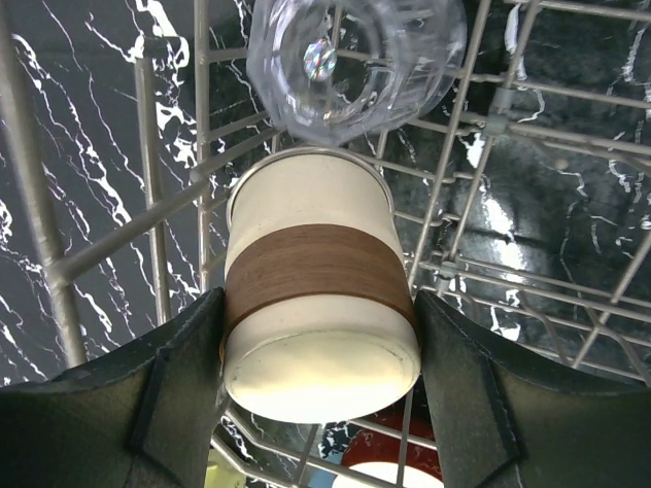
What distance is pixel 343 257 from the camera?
0.123 meters

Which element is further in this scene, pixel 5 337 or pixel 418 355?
pixel 5 337

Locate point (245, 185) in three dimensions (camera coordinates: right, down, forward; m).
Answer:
(-0.032, -0.023, 0.162)

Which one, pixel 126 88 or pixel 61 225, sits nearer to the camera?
pixel 126 88

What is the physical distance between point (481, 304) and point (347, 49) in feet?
0.720

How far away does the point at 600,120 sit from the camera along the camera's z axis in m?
0.251

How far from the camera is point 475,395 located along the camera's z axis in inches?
3.65

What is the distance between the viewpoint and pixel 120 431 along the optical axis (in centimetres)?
7.2

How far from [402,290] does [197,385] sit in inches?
2.67

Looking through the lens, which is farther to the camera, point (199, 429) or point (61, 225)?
point (61, 225)

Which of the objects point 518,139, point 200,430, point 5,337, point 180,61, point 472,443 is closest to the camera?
point 472,443

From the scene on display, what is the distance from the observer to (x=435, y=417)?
0.426 feet

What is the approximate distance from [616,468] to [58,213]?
1.568ft

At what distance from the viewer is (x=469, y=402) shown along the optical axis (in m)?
0.097

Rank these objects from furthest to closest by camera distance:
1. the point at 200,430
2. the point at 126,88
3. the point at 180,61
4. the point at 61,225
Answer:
the point at 61,225
the point at 126,88
the point at 180,61
the point at 200,430

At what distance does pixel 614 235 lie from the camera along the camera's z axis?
0.276 meters

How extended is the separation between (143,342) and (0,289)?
528mm

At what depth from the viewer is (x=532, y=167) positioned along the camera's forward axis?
0.897ft

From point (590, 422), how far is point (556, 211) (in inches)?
10.49

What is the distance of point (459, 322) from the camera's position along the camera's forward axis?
0.110m

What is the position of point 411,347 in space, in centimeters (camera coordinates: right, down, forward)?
(2.6, 3.1, 12.0)

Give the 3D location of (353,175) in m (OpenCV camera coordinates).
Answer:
(0.011, -0.026, 0.156)

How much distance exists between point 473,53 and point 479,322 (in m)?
0.206
